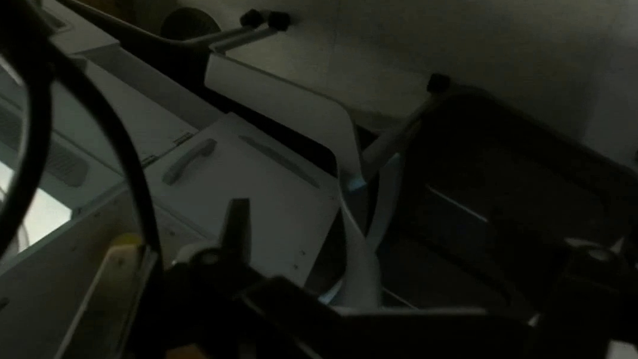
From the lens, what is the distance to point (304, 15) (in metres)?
1.168

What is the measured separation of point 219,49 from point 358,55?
44.3 centimetres

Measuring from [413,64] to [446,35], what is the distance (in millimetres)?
104

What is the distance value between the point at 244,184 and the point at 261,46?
0.712m

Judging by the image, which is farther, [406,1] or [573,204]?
[406,1]

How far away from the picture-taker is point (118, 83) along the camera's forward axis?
67.2cm

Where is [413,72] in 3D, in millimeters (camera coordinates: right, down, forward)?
(246, -281, 1160)

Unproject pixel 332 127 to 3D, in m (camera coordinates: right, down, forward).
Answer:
(0.017, -0.069, 0.585)

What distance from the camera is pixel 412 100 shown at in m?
1.188

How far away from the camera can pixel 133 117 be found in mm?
626

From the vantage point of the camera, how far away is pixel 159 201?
0.527 meters

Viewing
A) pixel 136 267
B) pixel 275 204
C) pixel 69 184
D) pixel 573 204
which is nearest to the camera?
pixel 136 267

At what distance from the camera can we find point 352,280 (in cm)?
54.1

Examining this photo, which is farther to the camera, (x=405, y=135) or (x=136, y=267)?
(x=405, y=135)

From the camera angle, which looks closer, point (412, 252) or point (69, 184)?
point (69, 184)

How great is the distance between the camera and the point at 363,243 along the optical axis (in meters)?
0.500

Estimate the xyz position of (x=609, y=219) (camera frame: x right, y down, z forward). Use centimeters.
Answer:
(57.1, 7.9, 90.1)

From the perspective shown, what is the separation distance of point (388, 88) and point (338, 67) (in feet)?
0.485

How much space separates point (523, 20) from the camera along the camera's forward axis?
3.467 ft

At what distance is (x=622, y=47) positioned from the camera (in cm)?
103.1

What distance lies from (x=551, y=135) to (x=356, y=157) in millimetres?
490

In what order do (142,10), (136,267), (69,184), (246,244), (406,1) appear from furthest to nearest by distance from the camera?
(142,10) → (406,1) → (69,184) → (246,244) → (136,267)

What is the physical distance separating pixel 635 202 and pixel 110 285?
1.008 m
